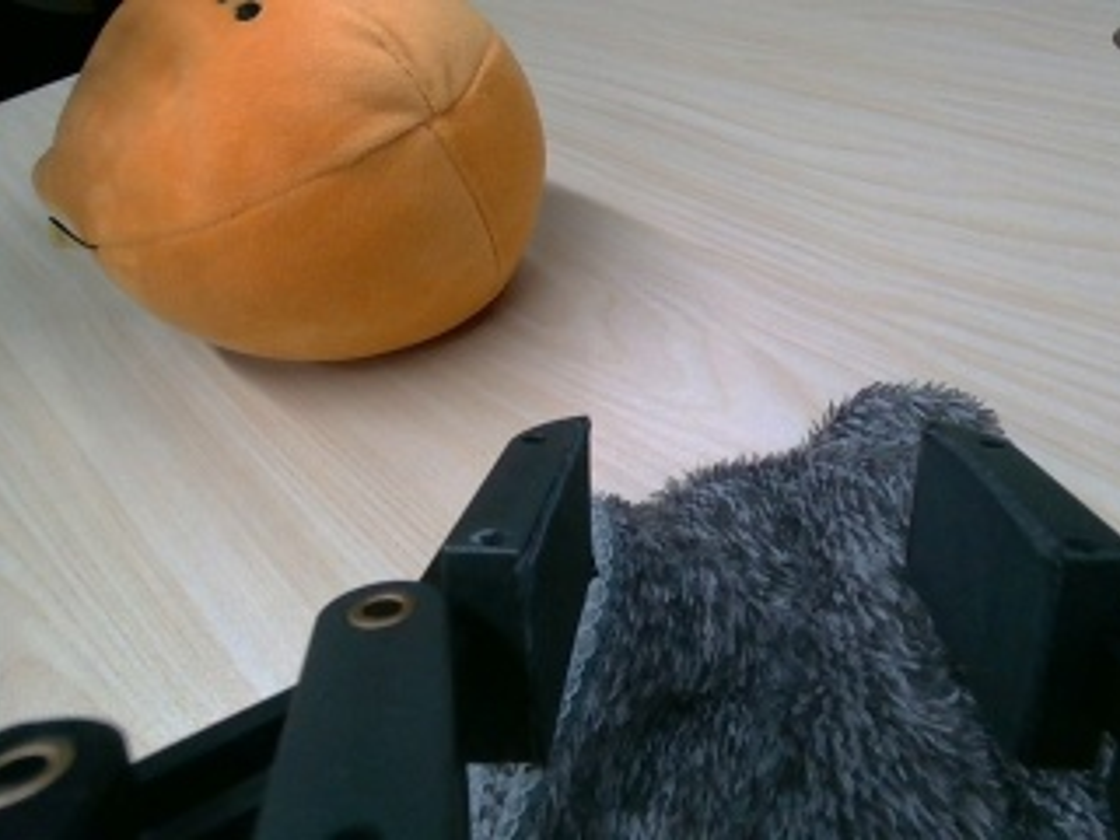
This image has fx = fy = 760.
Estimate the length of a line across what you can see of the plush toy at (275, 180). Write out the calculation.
Real size ≈ 13.2 cm
Edges: (36, 180), (540, 180)
Size in pixels = 540 - 36 = 504 px
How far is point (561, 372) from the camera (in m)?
0.225
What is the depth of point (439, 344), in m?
0.243
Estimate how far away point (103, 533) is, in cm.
20.6
